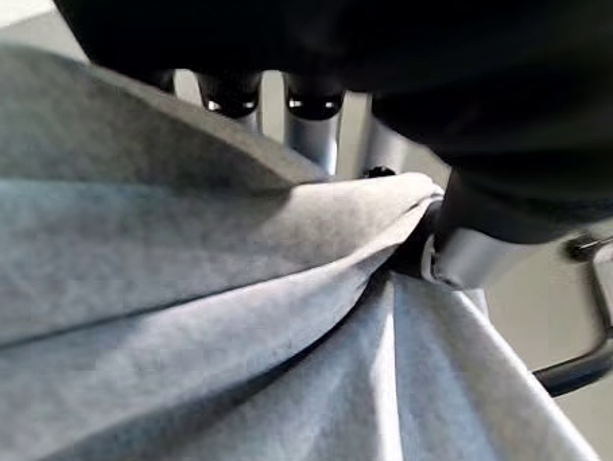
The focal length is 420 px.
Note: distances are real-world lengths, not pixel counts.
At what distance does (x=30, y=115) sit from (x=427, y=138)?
0.194ft

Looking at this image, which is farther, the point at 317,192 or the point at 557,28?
the point at 317,192

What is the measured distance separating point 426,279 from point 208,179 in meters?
0.056

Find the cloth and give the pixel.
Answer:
[196, 343]

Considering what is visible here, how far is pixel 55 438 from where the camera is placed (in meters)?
0.060

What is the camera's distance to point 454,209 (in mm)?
86

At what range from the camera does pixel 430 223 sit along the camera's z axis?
0.331 feet

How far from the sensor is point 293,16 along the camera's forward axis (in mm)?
61

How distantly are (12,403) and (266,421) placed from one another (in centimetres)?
4.1

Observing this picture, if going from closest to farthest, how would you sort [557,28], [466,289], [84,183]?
1. [557,28]
2. [84,183]
3. [466,289]

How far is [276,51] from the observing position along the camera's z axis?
7.2cm

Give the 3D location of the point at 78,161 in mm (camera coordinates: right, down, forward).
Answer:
(-36, -11, 69)

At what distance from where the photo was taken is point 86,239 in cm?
6.6

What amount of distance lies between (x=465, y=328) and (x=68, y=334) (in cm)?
8.0

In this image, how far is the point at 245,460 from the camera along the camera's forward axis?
2.77 inches

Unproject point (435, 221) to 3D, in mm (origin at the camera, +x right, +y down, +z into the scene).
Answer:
(30, -2, 99)

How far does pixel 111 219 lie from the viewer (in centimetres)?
6.9

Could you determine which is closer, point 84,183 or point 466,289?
point 84,183
